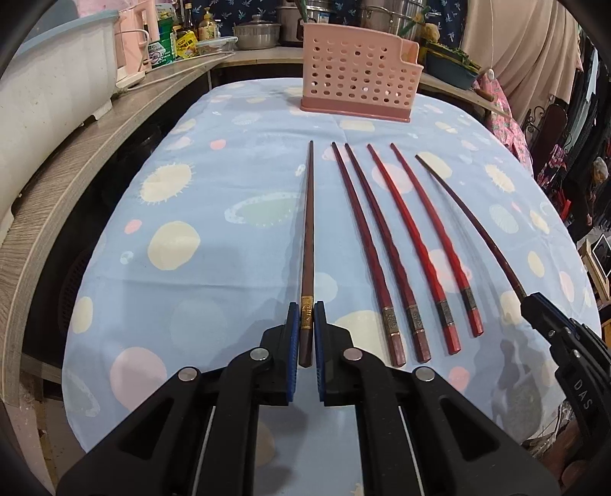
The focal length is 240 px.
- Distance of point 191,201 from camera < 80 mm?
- nope
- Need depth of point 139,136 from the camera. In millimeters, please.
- ~380 mm
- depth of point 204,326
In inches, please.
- ~5.3 in
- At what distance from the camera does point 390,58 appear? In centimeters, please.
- ~24.0 cm
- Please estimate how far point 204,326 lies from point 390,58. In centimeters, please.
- ~38.9 cm
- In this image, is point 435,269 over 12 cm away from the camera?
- yep
